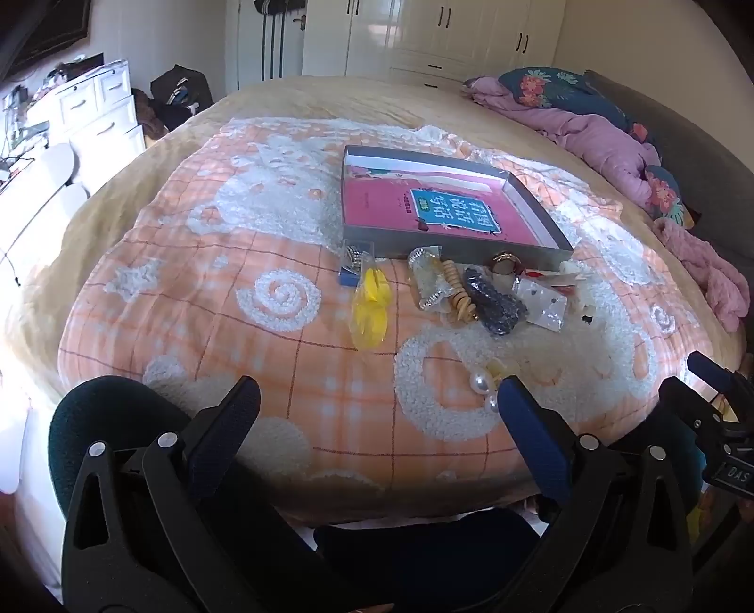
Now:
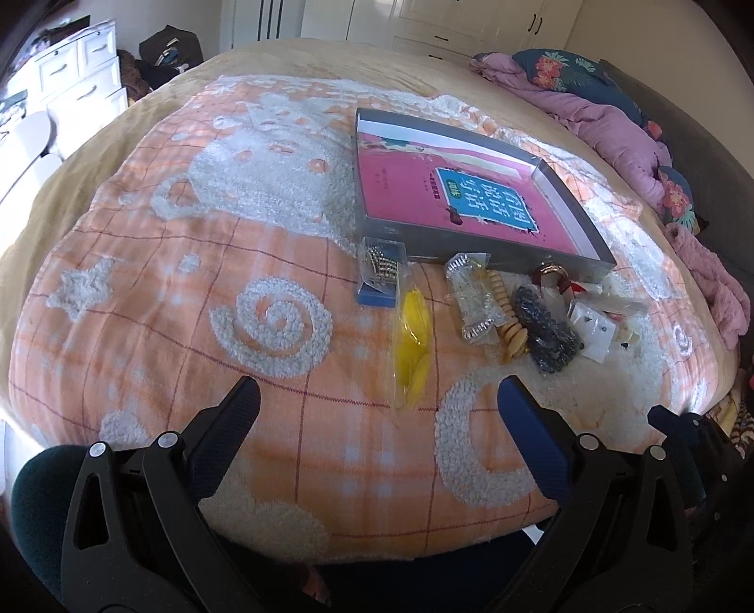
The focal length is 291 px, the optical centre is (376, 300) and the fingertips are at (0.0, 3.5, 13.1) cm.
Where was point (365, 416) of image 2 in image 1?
[341, 356]
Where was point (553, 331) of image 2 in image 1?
[496, 300]
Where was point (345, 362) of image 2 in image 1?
[328, 321]
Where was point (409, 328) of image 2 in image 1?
[370, 295]
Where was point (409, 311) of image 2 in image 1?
[369, 283]
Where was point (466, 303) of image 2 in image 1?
[421, 282]
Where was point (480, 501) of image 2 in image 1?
[437, 432]
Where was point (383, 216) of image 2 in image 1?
[360, 224]
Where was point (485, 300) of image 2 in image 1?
[436, 278]
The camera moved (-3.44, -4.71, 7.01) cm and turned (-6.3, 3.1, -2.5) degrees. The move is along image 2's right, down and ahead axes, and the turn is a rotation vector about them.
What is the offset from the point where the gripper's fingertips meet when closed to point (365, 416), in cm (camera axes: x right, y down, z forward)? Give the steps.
Same point in image 1: (341, 356)
Lens distortion: small
Corrected for the turn = (341, 356) rotated by (6.3, -3.1, 2.5) degrees = (324, 322)
Parallax in y = 322 − 416 = -94 px
Pixels from centre = 322 − 300 = 22 px
Depth = (focal length × move down − pixels from centre × move ahead) ÷ parallax = (291 × (-4.71) − 22 × 7.01) ÷ (-94) = (-1370.61 − 154.22) ÷ (-94) = -1524.83 ÷ (-94) = 16.2 cm
Right of the camera ≈ -0.7 cm
Down from the camera ≈ 6.8 cm
Offset = (right, down, depth) − fingertips = (-0.7, 6.8, 16.2) − (0.0, 3.5, 13.1) = (-0.7, 3.3, 3.1) cm
Between the fingers? no
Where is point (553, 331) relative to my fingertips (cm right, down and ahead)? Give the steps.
Same point in image 1: (496, 300)
Lens distortion: too large to triangulate
Depth by eye ≈ 18.5 cm
Right of the camera ≈ 13.0 cm
Down from the camera ≈ 2.2 cm
Offset = (right, down, depth) − fingertips = (13.0, 2.2, 18.5) − (0.0, 3.5, 13.1) = (13.0, -1.3, 5.4) cm
Between the fingers? no
